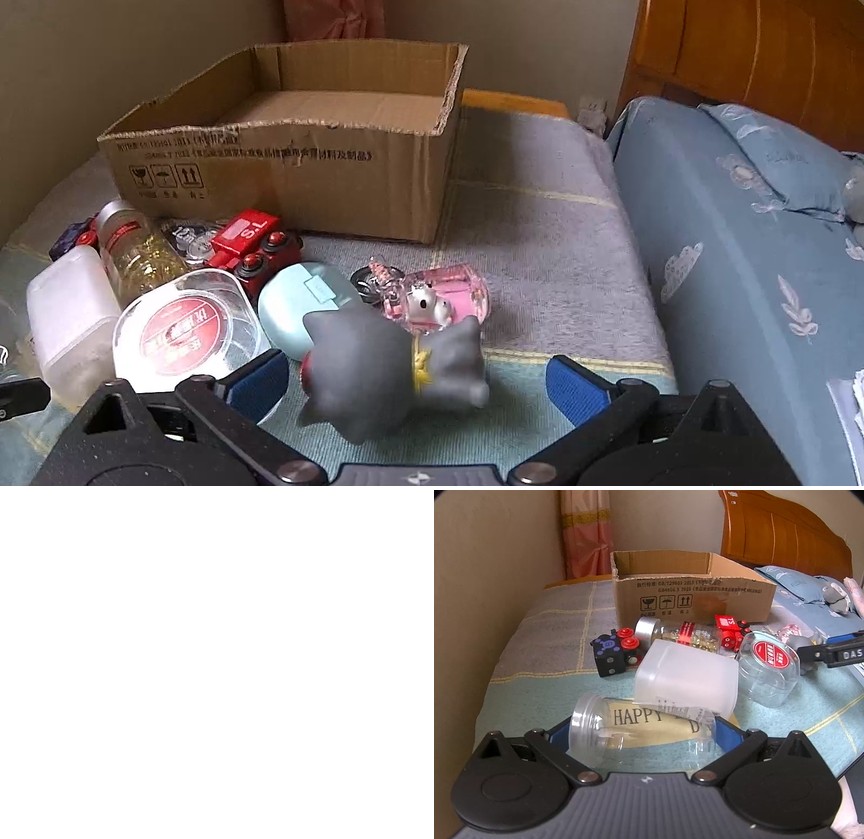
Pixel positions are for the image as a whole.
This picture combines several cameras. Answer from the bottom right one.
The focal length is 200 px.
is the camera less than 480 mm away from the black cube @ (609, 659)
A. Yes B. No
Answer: A.
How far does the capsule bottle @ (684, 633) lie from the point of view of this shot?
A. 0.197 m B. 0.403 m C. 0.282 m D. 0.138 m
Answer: A.
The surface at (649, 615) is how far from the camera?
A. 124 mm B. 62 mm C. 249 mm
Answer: C.
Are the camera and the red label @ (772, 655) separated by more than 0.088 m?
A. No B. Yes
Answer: B.
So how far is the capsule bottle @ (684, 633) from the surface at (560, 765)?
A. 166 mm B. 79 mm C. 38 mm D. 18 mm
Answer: A.
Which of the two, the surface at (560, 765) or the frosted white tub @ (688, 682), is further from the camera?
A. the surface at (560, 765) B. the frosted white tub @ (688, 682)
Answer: B.
